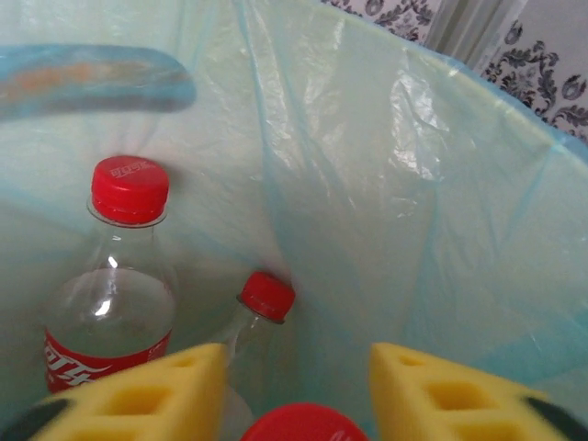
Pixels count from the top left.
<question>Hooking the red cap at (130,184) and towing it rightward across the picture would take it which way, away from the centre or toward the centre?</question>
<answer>toward the centre</answer>
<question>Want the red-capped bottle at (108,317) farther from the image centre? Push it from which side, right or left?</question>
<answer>right</answer>
